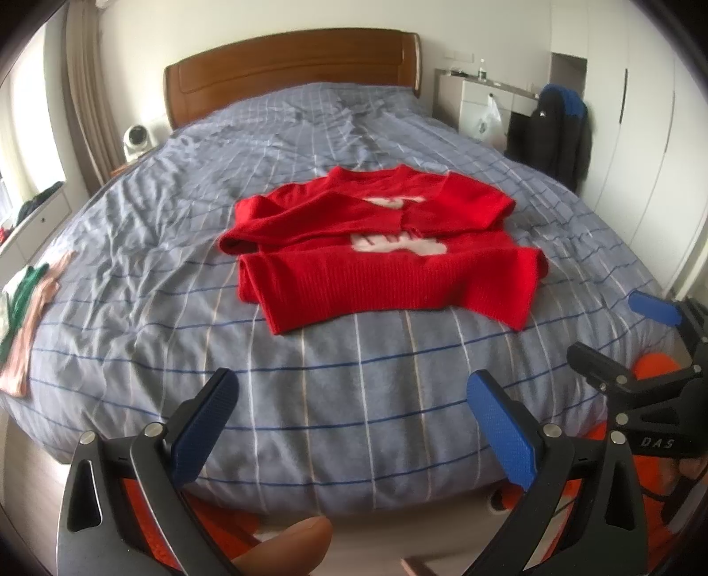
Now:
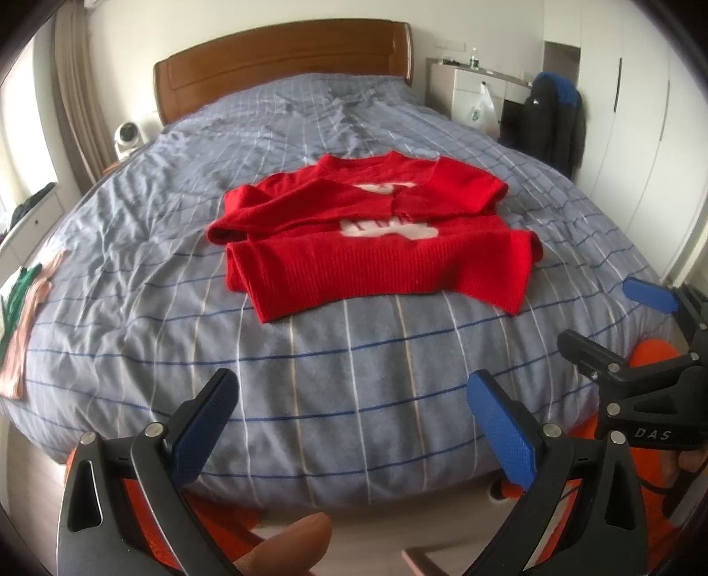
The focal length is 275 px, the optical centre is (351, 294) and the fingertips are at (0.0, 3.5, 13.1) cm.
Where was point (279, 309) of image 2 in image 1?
[290, 321]
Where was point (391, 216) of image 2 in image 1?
[401, 230]
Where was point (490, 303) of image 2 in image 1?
[495, 319]
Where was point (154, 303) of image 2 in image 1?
[164, 310]
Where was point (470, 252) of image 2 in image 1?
[477, 269]
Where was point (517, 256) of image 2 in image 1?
[523, 272]
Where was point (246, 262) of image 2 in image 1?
[258, 274]
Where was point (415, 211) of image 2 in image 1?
[424, 226]
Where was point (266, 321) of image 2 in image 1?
[277, 332]
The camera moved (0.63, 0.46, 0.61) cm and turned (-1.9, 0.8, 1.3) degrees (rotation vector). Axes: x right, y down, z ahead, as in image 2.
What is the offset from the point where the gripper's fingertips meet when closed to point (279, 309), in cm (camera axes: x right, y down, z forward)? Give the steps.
Same point in image 1: (290, 321)
Lens distortion: small
Without the rotation = (290, 321) rotated by (1.9, -0.8, -1.3) degrees = (287, 313)
Parallax in x = 287 - 279 = 8 px, too small to triangulate
Estimated depth ≈ 23.9 cm
Right of the camera ≈ -6.5 cm
Down from the camera ≈ 1.3 cm
Offset = (right, down, depth) - fingertips = (-6.5, 1.3, 23.9) - (0.0, 3.5, 13.1) = (-6.5, -2.2, 10.8) cm
Would the fingertips close on that exact spot? no
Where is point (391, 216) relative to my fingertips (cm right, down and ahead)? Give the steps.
Same point in image 1: (401, 230)
Lens distortion: small
Without the rotation = (401, 230) rotated by (1.9, -0.8, -1.3) degrees = (396, 219)
Parallax in x = 396 - 391 = 5 px, too small to triangulate
Estimated depth ≈ 33.3 cm
Right of the camera ≈ 5.0 cm
Down from the camera ≈ -9.9 cm
Offset = (right, down, depth) - fingertips = (5.0, -9.9, 33.3) - (0.0, 3.5, 13.1) = (5.0, -13.4, 20.2) cm
Would the fingertips close on that exact spot? no
